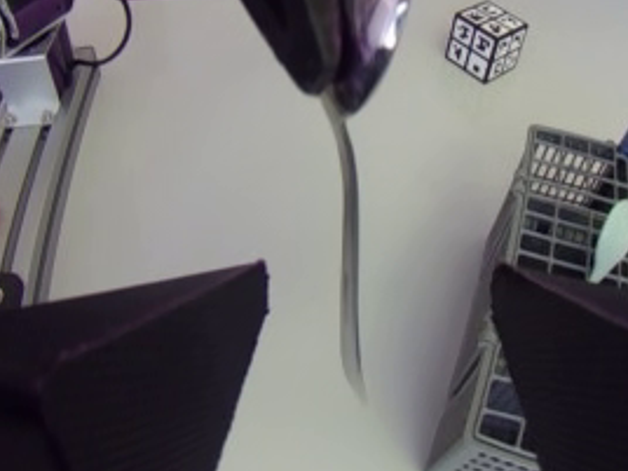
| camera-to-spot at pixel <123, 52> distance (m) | 0.553 |
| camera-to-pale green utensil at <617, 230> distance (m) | 0.233 |
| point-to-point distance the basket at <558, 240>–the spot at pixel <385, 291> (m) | 0.147 |
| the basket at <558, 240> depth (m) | 0.271 |
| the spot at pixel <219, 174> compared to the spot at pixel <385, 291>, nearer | spot at pixel <385, 291> |
